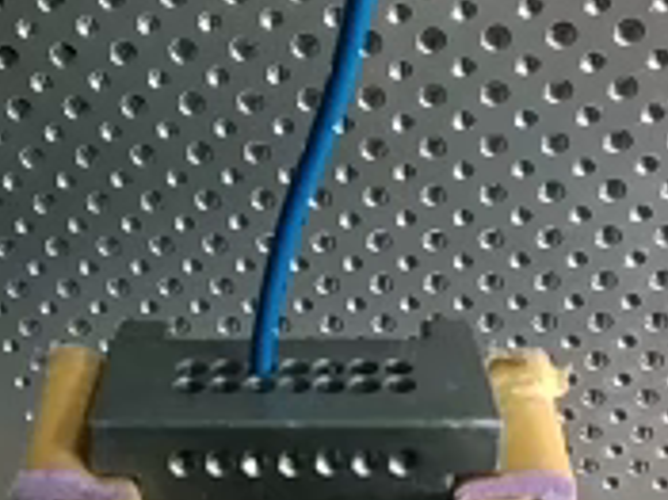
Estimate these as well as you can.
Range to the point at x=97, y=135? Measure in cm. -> 39.1 cm
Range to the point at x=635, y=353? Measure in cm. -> 44.1 cm
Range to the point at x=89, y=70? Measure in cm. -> 37.6 cm
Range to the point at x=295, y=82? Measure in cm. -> 37.4 cm
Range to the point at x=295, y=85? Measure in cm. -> 37.5 cm
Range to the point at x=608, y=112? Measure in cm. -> 37.6 cm
